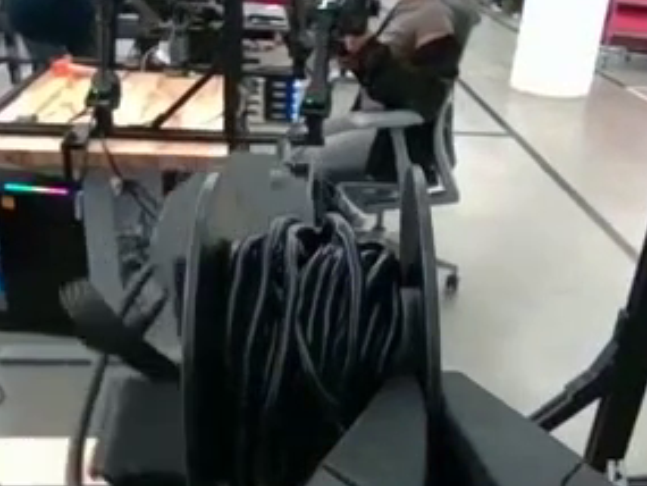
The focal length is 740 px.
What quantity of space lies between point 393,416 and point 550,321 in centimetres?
298.5

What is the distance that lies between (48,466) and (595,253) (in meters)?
3.08

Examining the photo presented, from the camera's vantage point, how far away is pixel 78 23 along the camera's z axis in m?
3.21

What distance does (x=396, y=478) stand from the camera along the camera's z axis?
7.0 centimetres

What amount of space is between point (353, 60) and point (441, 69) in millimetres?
328

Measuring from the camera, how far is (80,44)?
3.24 metres

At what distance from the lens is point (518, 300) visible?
3.06 meters

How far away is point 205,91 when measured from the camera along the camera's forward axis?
8.065 feet

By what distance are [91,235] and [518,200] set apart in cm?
250.0

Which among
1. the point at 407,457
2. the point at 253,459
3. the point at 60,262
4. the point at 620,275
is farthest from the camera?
the point at 620,275

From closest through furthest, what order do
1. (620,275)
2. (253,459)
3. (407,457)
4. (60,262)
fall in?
(407,457) < (253,459) < (60,262) < (620,275)

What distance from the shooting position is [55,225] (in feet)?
7.61

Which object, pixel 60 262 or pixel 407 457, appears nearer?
pixel 407 457

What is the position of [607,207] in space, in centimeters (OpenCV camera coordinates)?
(153.3, -18.8, 389.5)

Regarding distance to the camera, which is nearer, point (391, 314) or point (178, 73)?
point (391, 314)

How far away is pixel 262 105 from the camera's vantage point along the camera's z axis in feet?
8.86

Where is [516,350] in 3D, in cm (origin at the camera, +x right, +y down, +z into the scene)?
(72.9, 40.7, 271.7)

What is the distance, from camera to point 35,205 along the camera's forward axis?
90.81 inches

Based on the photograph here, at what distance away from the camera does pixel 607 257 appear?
11.268 ft

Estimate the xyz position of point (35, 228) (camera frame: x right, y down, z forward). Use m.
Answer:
(-0.893, -0.043, 2.340)

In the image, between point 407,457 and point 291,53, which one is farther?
point 291,53

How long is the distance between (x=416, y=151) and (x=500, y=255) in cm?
94.2
